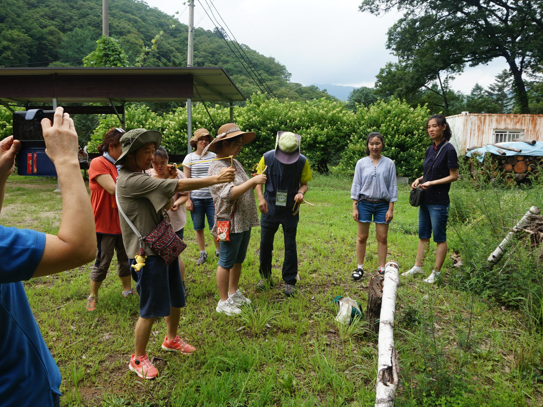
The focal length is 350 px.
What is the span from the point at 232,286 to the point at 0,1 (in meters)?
50.5

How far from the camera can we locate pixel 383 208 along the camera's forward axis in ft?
15.7

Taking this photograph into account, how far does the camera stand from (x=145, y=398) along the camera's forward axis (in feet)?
8.62

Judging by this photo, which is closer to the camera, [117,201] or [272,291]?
[117,201]

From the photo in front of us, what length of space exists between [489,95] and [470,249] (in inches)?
2870

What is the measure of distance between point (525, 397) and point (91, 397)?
3228mm

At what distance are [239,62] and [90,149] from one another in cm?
1954

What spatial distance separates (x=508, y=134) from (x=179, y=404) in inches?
806

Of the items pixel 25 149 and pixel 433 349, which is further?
pixel 433 349

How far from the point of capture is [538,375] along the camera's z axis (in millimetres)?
2782

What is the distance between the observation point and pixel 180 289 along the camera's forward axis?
294cm

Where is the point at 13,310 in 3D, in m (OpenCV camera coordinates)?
(-0.85, 0.35, 1.14)

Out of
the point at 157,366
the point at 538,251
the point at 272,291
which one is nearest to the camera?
the point at 157,366

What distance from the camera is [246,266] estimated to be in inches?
213

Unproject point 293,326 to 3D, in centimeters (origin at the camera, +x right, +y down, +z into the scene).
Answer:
(22, 127, 362)

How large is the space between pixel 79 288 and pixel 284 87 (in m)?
37.8

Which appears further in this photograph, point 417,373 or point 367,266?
point 367,266

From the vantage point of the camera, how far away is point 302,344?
3316 mm

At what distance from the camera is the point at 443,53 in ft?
90.1

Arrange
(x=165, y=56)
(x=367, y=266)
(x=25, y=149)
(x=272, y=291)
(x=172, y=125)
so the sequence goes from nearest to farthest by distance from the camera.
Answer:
(x=25, y=149) → (x=272, y=291) → (x=367, y=266) → (x=172, y=125) → (x=165, y=56)

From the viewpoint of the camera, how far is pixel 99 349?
327cm

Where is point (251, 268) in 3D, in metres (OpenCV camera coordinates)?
(-0.30, 0.98, 5.31)

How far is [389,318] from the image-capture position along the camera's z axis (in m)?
2.74
